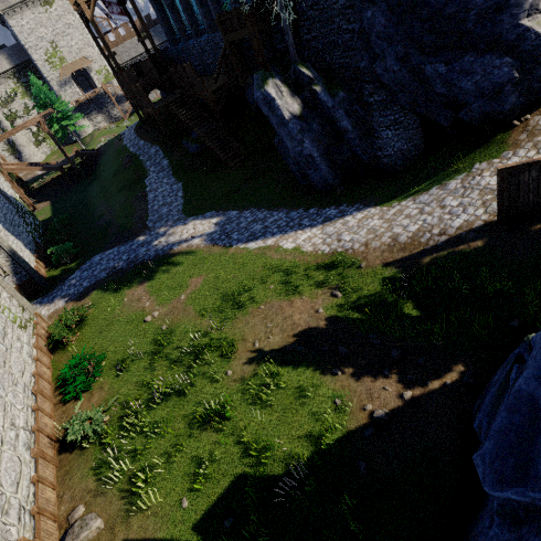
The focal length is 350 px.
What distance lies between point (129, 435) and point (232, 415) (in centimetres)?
373

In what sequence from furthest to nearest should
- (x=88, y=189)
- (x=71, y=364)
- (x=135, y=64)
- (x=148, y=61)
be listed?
(x=88, y=189) > (x=135, y=64) > (x=148, y=61) > (x=71, y=364)

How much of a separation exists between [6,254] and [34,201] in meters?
22.8

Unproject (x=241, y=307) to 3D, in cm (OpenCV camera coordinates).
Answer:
(-125, 147, 1467)

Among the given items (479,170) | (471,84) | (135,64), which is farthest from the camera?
(135,64)

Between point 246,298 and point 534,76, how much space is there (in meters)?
13.0

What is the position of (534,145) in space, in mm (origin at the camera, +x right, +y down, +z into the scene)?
(9038, -4367, 12639)

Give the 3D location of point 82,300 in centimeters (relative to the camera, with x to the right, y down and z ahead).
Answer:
(-1075, 170, 1950)

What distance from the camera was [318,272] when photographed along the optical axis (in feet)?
47.7

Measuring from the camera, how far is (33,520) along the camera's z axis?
1006 centimetres

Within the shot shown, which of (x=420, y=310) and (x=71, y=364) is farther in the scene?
(x=71, y=364)

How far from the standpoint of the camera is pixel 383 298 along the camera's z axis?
41.1ft

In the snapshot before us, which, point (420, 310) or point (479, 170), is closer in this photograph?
point (420, 310)

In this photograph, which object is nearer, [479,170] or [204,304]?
[479,170]

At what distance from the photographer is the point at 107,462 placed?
11440mm

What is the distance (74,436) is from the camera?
38.2 ft

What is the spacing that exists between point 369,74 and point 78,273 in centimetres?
2022

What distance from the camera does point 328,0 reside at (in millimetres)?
16078

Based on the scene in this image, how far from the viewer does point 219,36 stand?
25104 millimetres

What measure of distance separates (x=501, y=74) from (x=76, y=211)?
32.4 metres

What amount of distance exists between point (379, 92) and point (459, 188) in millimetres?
5997

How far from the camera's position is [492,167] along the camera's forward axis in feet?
43.1

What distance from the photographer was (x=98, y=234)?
83.2ft
